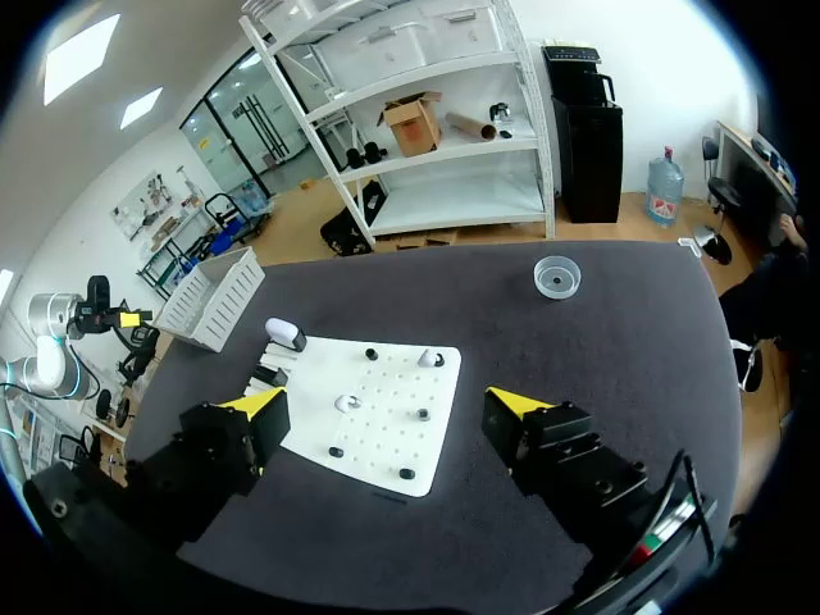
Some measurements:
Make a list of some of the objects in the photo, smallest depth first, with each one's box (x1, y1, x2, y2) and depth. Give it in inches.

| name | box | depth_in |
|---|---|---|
| small white plastic part | [334, 395, 361, 414] | 10.0 |
| white pegboard | [260, 337, 461, 497] | 10.5 |
| small white plastic part | [418, 348, 443, 368] | 11.4 |
| small white plastic part | [265, 318, 300, 348] | 13.3 |
| white plastic basket | [152, 247, 264, 352] | 24.7 |
| cardboard box | [377, 92, 442, 158] | 41.1 |
| white metal shelf | [340, 119, 538, 182] | 44.2 |
| white metal shelf | [370, 176, 545, 236] | 61.1 |

